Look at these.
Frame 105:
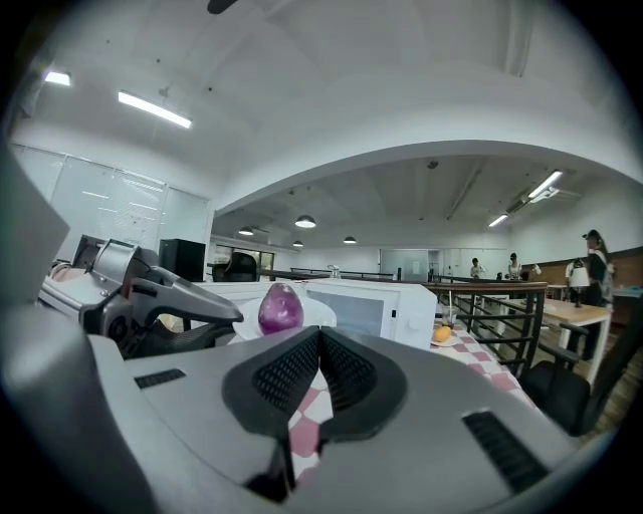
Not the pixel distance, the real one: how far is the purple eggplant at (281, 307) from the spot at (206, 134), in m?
3.80 meters
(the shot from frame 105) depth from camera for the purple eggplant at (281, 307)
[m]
0.14 meters
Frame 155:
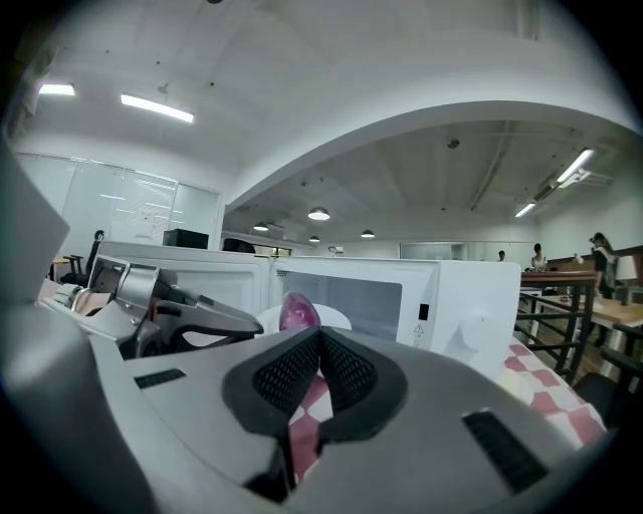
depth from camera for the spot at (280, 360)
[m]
0.07 meters
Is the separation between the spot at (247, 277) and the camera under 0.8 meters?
Yes
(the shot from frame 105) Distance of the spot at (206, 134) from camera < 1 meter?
No
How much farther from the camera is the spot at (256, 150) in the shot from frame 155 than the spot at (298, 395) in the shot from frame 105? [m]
2.31 meters
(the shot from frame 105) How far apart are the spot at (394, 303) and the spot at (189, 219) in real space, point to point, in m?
3.68 meters
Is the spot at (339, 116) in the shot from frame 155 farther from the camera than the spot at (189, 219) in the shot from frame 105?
No
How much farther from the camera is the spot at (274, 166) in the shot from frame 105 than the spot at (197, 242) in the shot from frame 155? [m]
0.62 meters
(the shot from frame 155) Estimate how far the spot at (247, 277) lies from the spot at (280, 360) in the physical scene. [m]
0.29 meters
